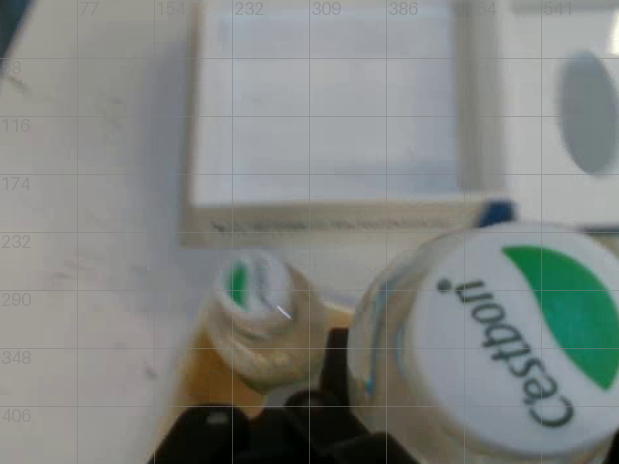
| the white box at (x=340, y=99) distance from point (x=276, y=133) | 54 millimetres |
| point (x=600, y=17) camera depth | 525 millimetres |
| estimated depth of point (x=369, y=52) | 597 millimetres |
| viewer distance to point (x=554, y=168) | 486 millimetres |
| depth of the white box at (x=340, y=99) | 584 millimetres |
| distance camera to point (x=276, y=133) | 577 millimetres |
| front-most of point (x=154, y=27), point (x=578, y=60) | point (x=578, y=60) |
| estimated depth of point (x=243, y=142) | 575 millimetres |
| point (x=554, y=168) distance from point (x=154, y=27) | 324 millimetres |
